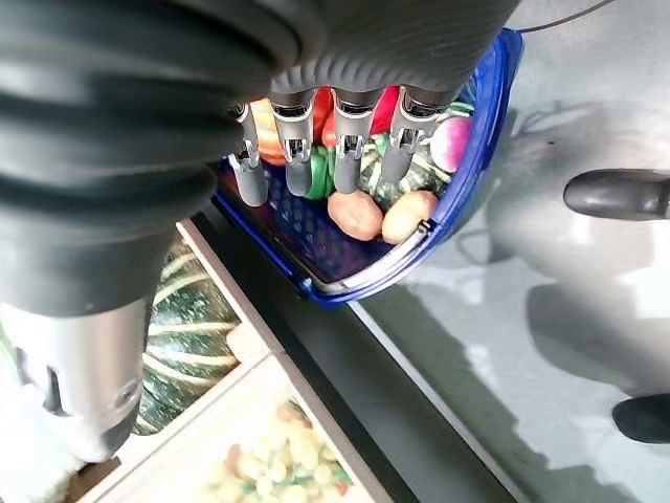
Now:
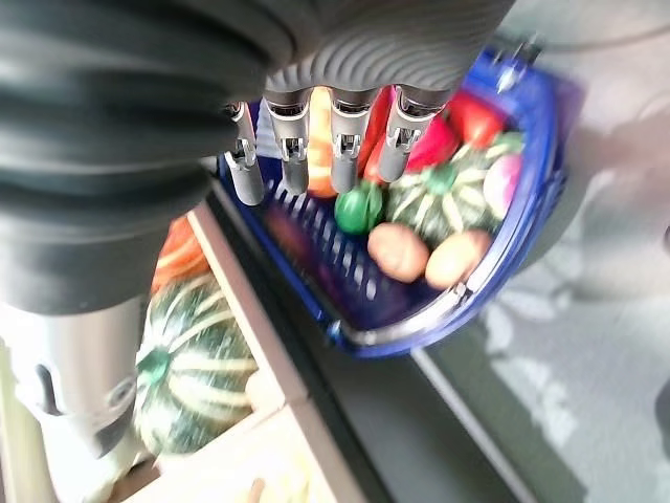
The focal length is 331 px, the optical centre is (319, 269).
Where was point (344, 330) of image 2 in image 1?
[315, 283]
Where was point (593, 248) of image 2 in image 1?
[510, 208]
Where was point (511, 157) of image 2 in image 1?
[455, 120]
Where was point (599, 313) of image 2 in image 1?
[516, 264]
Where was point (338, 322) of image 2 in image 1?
[309, 276]
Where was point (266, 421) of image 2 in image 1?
[251, 372]
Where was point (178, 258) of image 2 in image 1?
hidden
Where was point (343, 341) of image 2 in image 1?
[315, 292]
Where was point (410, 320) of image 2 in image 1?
[382, 263]
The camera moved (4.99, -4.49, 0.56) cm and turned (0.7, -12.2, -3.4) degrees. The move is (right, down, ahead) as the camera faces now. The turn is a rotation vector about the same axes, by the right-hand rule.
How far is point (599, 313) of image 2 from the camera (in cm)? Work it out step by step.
In image 1: (516, 264)
Lens distortion: small
Corrected for the turn = (516, 264) rotated by (-0.7, 12.2, 3.4) degrees = (627, 284)
Parallax in y = 284 − 313 = -29 px
Pixels from centre = 284 − 269 = 15 px
Depth = (focal length × move down − pixels from centre × move ahead) / parallax = (331 × (-4.49) − 15 × 0.56) / (-29) = (-1486.19 − 8.4) / (-29) = -1494.59 / (-29) = 51.5 cm
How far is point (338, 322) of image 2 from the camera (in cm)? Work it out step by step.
In image 1: (309, 276)
Lens distortion: small
Corrected for the turn = (309, 276) rotated by (-0.7, 12.2, 3.4) degrees = (380, 282)
Parallax in x = 380 − 338 = 42 px
Pixels from centre = 380 − 319 = 61 px
Depth = (focal length × move right − pixels from centre × move ahead) / parallax = (331 × 4.99 − 61 × 0.56) / 42 = (1651.69 − 34.16) / 42 = 1617.53 / 42 = 38.5 cm
